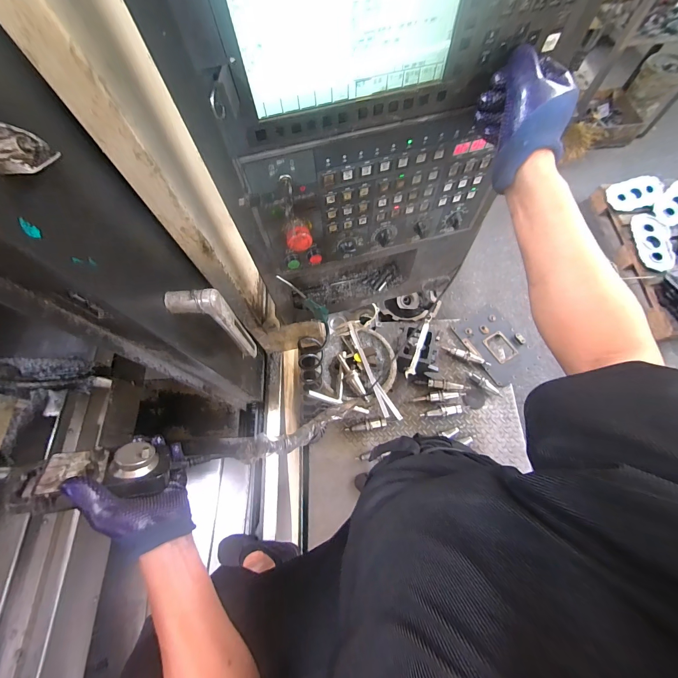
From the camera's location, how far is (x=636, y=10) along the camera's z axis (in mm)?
1646

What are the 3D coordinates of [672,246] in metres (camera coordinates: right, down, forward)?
(1.760, -0.485, 1.579)

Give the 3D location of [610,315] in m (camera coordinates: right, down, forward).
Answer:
(0.284, -0.024, 0.313)

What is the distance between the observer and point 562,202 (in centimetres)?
32.0

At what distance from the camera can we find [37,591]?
29.80 inches

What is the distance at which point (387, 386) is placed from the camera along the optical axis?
1097 millimetres

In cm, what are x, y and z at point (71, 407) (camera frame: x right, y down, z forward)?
(-79.8, 20.4, 89.4)

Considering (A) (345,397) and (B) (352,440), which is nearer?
(A) (345,397)

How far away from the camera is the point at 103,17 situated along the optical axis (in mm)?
300

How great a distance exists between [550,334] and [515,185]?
0.178 meters

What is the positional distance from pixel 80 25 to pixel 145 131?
0.302 feet

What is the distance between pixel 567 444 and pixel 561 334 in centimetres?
15.1

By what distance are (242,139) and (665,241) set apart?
88.70 inches

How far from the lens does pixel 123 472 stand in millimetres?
403

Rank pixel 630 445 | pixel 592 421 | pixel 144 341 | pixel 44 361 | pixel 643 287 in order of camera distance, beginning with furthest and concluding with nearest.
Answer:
pixel 643 287, pixel 44 361, pixel 144 341, pixel 592 421, pixel 630 445

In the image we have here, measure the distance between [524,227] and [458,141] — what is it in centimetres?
16.4

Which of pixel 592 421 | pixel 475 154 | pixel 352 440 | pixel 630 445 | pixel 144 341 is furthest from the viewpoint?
pixel 352 440

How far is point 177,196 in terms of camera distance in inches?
16.45

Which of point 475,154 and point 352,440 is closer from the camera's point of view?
point 475,154

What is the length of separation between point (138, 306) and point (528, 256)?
0.530 meters

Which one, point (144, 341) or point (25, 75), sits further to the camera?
point (144, 341)

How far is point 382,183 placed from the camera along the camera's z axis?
44.5cm

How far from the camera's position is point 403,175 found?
1.449 ft
